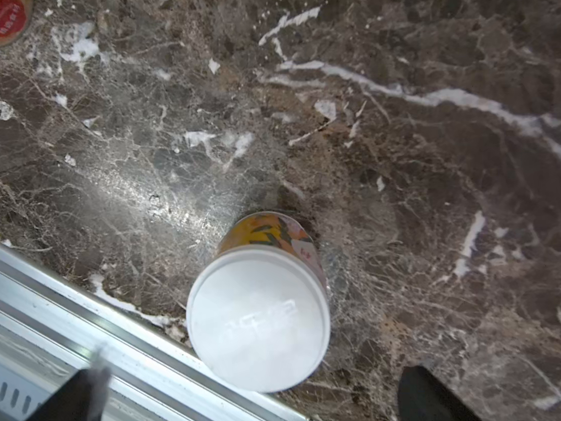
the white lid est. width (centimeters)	6
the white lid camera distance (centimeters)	15
